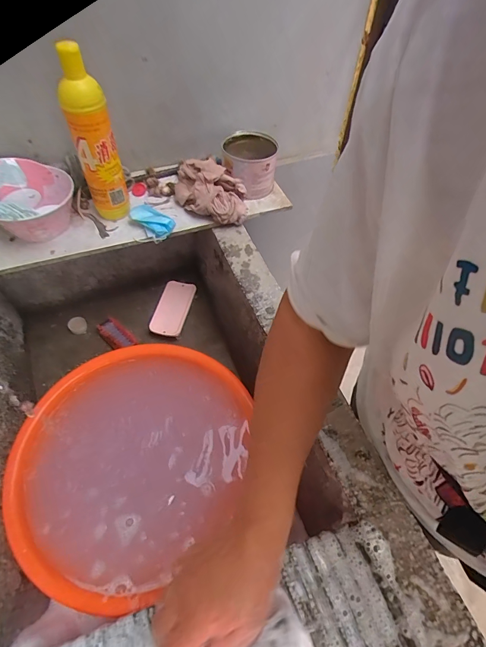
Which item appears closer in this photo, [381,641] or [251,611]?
[251,611]

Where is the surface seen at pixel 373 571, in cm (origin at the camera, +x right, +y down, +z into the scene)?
(13.0, 24.8, 35.5)

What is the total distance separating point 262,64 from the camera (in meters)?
0.614

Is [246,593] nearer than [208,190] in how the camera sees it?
Yes

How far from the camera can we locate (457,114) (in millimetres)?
144

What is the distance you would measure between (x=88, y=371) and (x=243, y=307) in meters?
0.266

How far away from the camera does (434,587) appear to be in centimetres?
34.6

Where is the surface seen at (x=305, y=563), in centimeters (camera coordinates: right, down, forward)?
(6.5, 25.1, 37.2)

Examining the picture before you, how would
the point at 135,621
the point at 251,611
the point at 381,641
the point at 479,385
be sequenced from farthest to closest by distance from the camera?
the point at 135,621, the point at 381,641, the point at 251,611, the point at 479,385

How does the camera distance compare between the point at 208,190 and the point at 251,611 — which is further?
the point at 208,190

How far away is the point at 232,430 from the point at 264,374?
222mm

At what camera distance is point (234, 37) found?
494mm

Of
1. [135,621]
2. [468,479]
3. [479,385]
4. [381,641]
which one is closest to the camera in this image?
[479,385]

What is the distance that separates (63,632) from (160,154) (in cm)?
73.5

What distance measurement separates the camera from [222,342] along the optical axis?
0.724 m

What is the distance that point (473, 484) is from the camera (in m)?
0.199

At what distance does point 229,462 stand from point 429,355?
37.5 centimetres

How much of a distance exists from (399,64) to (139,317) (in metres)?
0.663

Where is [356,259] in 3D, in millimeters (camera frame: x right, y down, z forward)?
(75, -42, 234)

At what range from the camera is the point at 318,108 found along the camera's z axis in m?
0.701

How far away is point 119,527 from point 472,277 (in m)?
0.482

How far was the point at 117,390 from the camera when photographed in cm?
56.6

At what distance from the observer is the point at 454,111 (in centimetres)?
14.4
